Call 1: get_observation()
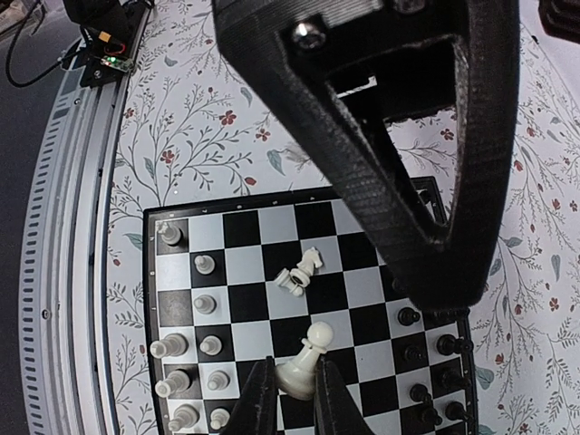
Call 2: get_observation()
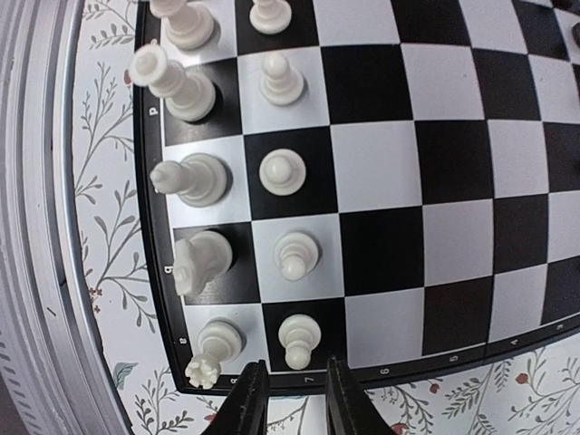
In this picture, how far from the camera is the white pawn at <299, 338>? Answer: 104mm.
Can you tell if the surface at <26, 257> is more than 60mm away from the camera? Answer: Yes.
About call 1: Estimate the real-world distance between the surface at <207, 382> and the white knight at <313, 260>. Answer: 133mm.
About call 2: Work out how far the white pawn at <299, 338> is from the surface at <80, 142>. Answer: 140mm.
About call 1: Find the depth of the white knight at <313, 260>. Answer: 246mm.
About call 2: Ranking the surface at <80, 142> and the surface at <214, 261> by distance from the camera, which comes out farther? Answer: The surface at <80, 142>.
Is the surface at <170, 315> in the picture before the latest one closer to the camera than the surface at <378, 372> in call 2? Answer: No.
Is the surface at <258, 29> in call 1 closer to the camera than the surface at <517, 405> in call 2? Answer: Yes.
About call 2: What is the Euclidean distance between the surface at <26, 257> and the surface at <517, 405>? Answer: 311mm.
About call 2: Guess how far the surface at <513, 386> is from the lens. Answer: 127mm.
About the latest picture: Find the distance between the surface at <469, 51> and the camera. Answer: 99mm.
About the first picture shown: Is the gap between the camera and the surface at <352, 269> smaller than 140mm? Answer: No.
